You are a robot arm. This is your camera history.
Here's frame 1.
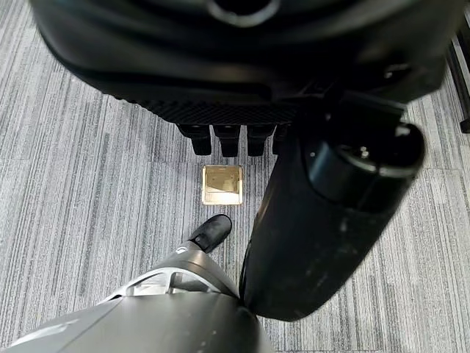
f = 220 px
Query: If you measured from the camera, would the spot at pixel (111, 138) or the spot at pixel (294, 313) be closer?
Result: The spot at pixel (294, 313).
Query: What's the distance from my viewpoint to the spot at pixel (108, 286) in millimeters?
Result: Around 551 mm.
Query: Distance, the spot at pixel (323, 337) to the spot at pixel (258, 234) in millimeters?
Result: Around 629 mm.
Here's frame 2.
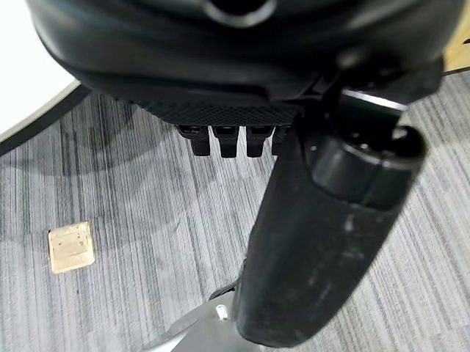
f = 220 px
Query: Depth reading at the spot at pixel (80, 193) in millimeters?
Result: Around 624 mm.
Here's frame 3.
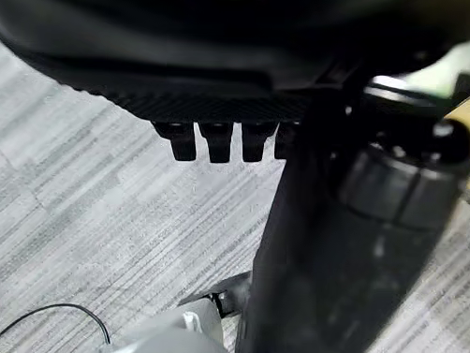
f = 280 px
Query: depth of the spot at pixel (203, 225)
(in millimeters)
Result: Around 596 mm.
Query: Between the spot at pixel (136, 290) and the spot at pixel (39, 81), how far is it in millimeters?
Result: Around 547 mm.
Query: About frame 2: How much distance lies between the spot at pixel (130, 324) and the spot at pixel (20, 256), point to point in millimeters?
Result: Around 355 mm.
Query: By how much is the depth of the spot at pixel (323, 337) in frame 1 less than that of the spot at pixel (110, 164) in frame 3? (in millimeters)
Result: 88 mm.
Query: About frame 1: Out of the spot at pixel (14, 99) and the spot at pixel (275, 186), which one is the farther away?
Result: The spot at pixel (14, 99).
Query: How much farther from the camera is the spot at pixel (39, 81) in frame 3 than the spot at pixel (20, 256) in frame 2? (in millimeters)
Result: 124 mm.
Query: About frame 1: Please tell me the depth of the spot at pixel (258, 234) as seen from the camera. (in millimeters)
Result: Around 75 mm.
